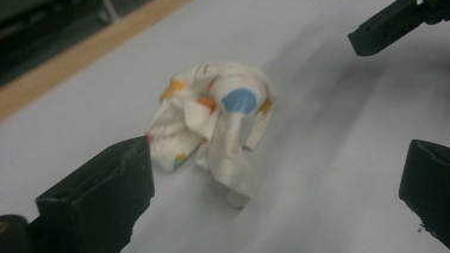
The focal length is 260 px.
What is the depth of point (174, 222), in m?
0.20
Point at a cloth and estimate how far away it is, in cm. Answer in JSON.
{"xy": [218, 97], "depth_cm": 20.3}
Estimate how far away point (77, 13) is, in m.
1.48
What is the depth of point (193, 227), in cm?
19.3
